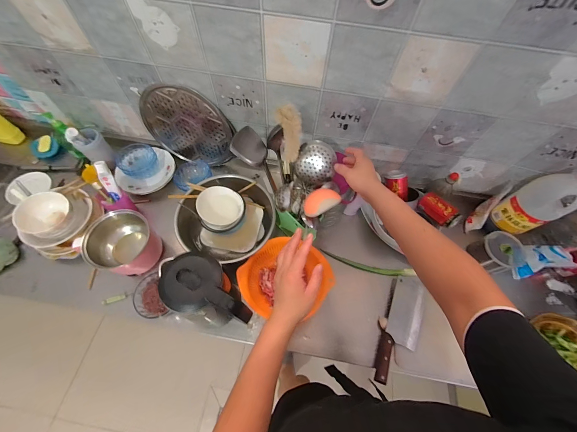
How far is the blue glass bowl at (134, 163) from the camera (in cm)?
87.7
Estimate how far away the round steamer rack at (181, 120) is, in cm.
81.8
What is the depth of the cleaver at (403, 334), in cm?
69.3
